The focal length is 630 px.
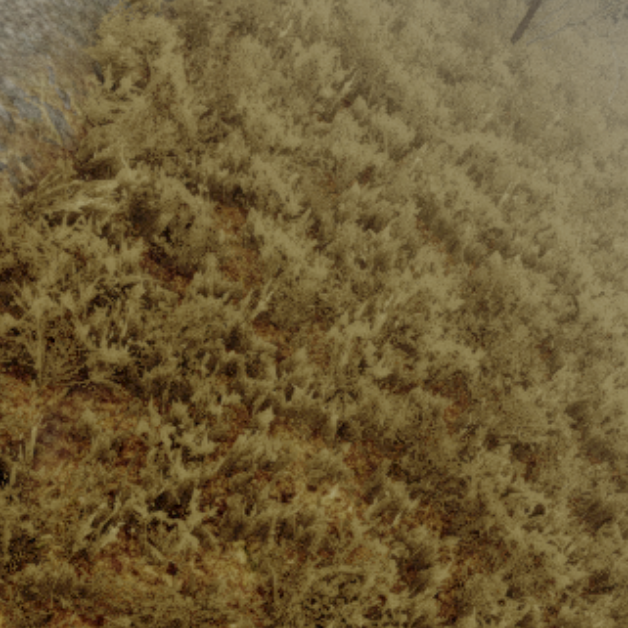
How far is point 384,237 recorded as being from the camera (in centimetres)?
564

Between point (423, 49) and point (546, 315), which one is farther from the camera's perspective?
point (423, 49)

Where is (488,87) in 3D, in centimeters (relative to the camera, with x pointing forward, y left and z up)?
(910, -249, 308)

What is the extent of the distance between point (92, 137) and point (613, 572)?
4.85 meters

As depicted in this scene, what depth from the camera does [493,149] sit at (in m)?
7.59

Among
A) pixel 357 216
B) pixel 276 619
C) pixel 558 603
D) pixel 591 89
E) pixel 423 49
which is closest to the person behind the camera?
pixel 276 619

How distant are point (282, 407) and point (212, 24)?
4.13 meters

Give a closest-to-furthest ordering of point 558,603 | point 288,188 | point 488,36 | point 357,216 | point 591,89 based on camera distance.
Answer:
point 558,603, point 288,188, point 357,216, point 488,36, point 591,89

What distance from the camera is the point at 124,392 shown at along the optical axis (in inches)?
147

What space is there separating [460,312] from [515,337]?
784mm

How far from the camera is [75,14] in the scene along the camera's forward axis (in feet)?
18.4

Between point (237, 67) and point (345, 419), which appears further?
point (237, 67)

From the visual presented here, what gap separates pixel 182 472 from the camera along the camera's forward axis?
3.31m

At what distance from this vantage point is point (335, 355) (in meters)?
4.47

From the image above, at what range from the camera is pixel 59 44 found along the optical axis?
17.5 feet

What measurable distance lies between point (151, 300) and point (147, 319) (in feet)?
1.77

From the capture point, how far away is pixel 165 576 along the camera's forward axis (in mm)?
3354

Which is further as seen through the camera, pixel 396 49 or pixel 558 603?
pixel 396 49

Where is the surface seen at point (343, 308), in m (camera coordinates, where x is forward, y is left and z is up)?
(4.60, -0.24, 0.02)

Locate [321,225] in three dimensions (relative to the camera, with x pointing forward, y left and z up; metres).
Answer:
(5.49, -0.11, 0.68)

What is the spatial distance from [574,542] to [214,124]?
4459mm

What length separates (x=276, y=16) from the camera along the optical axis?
7.64m

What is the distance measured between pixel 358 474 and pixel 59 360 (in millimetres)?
1920
